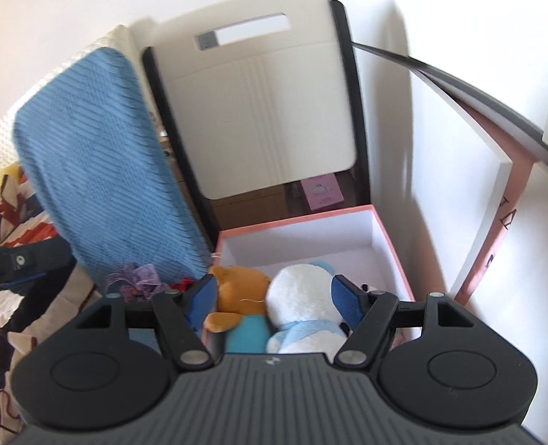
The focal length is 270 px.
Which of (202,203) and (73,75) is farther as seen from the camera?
(202,203)

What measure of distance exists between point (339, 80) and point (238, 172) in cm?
23.2

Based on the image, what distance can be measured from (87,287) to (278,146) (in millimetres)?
591

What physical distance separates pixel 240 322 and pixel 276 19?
0.456 metres

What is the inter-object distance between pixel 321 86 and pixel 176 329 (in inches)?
16.25

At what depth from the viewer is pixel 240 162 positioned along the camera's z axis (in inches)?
17.72

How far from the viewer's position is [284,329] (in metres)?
0.346

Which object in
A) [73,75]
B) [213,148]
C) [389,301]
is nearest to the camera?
[389,301]

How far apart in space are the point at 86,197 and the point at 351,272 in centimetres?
50.9

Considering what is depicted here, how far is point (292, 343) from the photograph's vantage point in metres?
0.309

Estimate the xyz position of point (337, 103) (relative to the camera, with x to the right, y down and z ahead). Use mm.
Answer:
(103, -194, 399)

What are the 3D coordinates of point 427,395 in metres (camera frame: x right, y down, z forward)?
(0.034, 0.038, 0.043)

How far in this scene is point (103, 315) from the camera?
7.4 centimetres

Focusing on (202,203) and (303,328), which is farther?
(202,203)

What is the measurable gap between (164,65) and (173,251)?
0.318 metres

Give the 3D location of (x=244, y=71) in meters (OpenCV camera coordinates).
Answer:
(-0.046, -0.232, 0.365)

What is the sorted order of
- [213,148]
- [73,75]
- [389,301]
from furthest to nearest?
1. [213,148]
2. [73,75]
3. [389,301]

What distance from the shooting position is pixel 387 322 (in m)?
0.071

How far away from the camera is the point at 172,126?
399 mm

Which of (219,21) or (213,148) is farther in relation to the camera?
(213,148)

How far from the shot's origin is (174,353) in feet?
0.194

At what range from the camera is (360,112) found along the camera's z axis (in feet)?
1.340

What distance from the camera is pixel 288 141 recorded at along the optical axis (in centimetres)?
43.4
